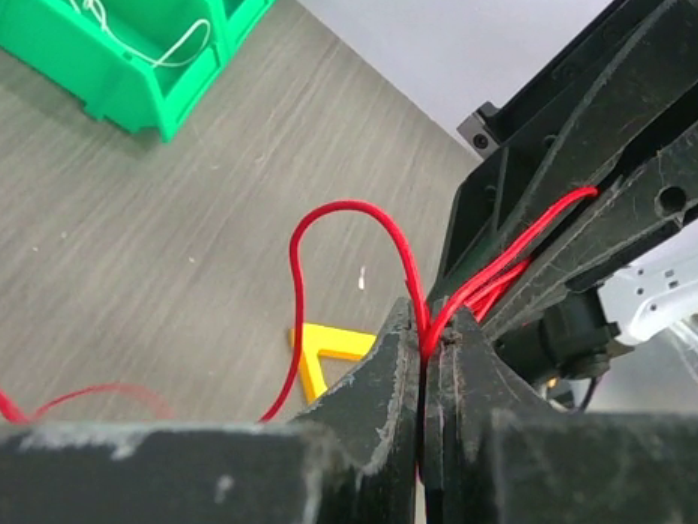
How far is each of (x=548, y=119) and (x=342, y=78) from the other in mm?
573

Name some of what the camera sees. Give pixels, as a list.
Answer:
- red cable (478,284)

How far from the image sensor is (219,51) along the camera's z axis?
587mm

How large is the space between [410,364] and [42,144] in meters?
0.48

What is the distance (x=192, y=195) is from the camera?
1.844 feet

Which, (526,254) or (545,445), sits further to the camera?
(526,254)

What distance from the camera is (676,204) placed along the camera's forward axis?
0.18 m

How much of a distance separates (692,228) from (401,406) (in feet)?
1.73

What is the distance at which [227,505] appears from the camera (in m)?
0.03

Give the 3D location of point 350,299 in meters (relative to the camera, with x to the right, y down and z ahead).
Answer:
(0.003, 0.034, 0.610)

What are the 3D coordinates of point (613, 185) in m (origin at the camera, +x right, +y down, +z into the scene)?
(0.075, -0.022, 0.175)

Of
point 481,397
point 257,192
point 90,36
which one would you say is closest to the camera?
point 481,397

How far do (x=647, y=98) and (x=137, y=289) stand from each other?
411mm

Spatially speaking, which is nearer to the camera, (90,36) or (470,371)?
(470,371)

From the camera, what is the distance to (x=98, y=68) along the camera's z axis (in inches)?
19.70

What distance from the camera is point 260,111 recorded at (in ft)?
2.12

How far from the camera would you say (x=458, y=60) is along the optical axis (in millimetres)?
804

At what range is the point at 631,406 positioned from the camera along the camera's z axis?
2.586 feet
